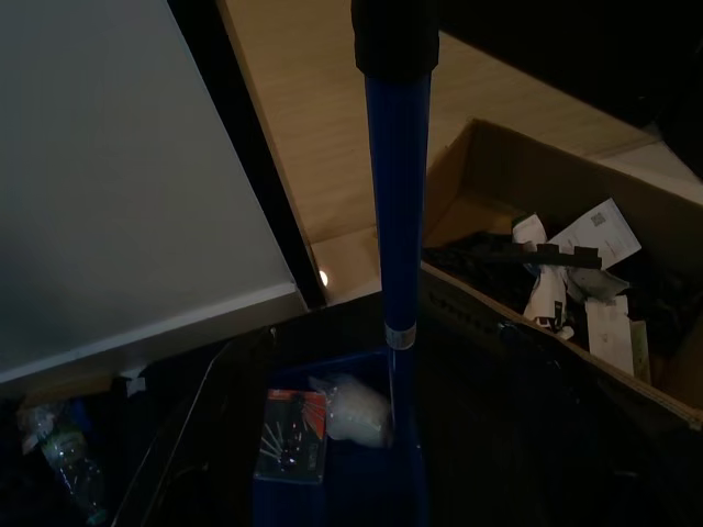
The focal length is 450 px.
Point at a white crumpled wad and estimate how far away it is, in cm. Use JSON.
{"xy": [358, 413], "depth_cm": 59.3}
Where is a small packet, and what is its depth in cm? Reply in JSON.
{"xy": [291, 434], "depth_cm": 61.6}
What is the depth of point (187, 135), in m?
0.42
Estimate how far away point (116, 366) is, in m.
0.70
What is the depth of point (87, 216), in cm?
46.7
